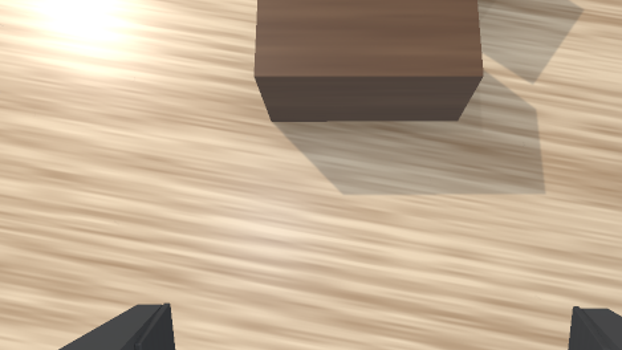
Not the pixel distance, the real one: how far is the surface at <8, 210> from the surface at <259, 220>? A rough figure will do. Tell me briefly. Just about 4 in.
Estimate the camera's range to the surface at <259, 220>. A rough figure will do. Tell me briefly. Approximately 9 in.
depth from camera for the block seen at <368, 53>
A rough figure will do. Tell me briefly. The depth is 8 in.
How far into the scene is the surface at <405, 192>, counting from the camera? A rough figure will do. Tell me briefly. Estimated at 9 in.
What's farther from the viewpoint: the surface at <353, 12> or the surface at <13, 64>? Tell me briefly. The surface at <13, 64>, it's more distant.
